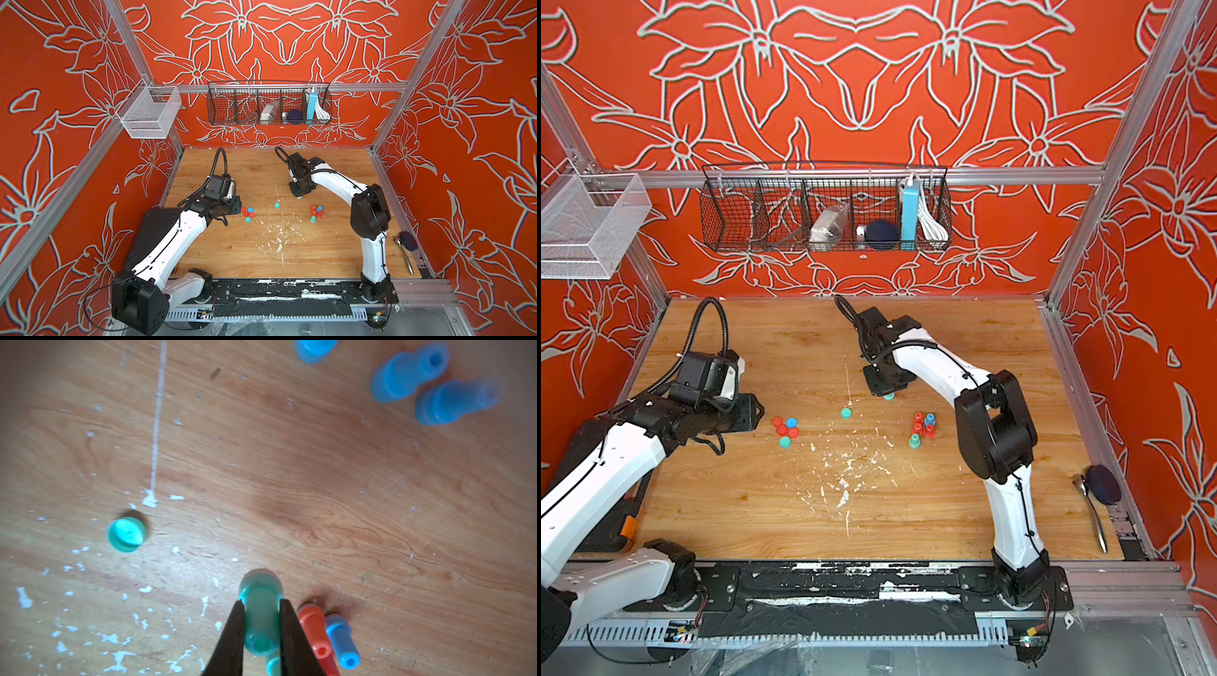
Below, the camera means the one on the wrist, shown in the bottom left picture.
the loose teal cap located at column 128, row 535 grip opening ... 29 mm
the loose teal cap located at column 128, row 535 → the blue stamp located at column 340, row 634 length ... 194 mm
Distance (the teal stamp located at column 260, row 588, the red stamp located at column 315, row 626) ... 95 mm
